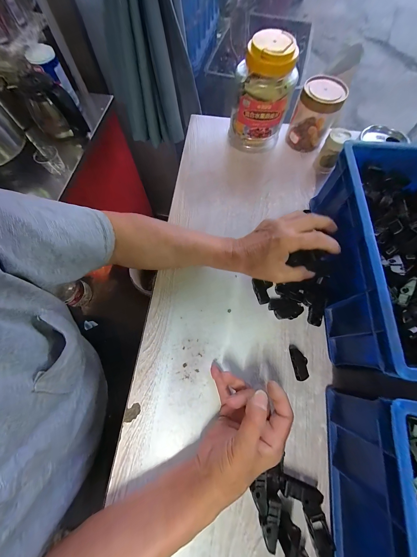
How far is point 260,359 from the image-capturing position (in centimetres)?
32.7

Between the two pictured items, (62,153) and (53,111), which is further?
(62,153)

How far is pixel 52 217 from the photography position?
23.1 centimetres

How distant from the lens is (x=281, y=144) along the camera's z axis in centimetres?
49.2

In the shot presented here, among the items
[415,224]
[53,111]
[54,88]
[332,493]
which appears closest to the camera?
[332,493]

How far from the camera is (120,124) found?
0.62 metres

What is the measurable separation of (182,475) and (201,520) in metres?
0.04

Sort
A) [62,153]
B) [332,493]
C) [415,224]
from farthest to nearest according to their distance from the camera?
[62,153] → [415,224] → [332,493]

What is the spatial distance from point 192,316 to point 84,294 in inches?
38.92

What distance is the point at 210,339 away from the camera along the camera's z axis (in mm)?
339

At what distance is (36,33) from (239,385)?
89.2 cm

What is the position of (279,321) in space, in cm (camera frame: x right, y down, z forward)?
(12.1, 7.3, 34.7)

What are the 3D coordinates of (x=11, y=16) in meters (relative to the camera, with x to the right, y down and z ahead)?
(-0.404, -0.536, 0.417)

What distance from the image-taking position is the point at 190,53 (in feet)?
2.72

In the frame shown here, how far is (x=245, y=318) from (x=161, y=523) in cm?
26.0

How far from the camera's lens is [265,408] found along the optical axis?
0.23m

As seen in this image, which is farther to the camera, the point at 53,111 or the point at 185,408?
the point at 53,111

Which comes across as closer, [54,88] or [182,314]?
[182,314]

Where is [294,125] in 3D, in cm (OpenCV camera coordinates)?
(20.5, -36.3, 48.4)

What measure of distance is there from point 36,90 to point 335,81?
25.19 inches

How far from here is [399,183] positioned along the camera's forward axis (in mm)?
347

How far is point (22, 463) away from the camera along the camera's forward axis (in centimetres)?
19.1

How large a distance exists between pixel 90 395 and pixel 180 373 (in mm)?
167
